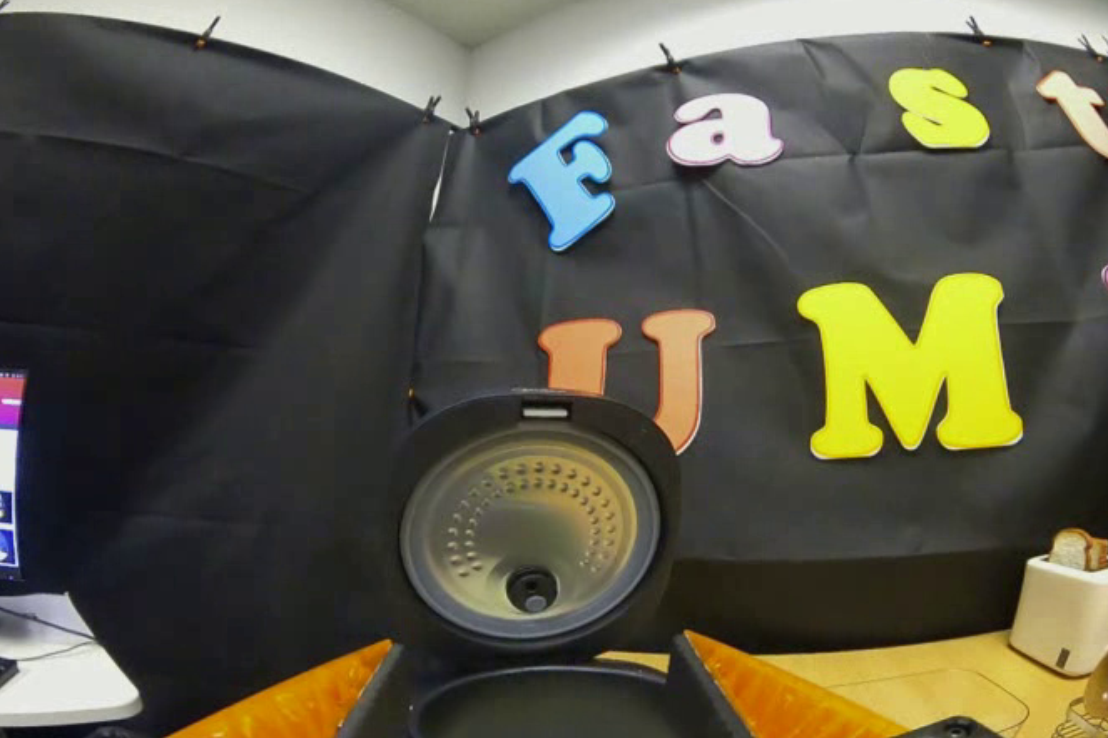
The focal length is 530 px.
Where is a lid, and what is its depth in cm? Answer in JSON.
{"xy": [537, 481], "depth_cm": 36.3}
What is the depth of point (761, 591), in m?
0.699
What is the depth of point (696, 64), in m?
0.840
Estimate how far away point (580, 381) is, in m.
0.908
